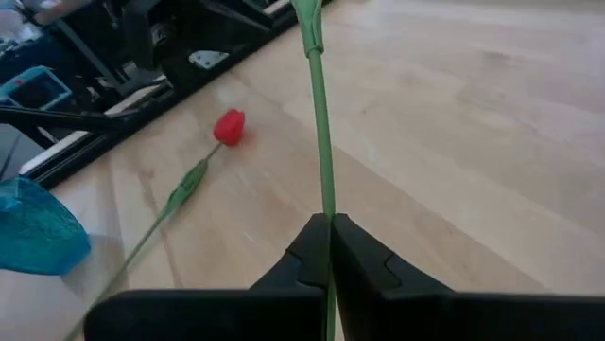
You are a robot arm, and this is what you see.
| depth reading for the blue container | 285 mm |
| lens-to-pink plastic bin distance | no pink plastic bin visible |
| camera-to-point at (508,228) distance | 194 mm |
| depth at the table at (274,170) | 314 mm |
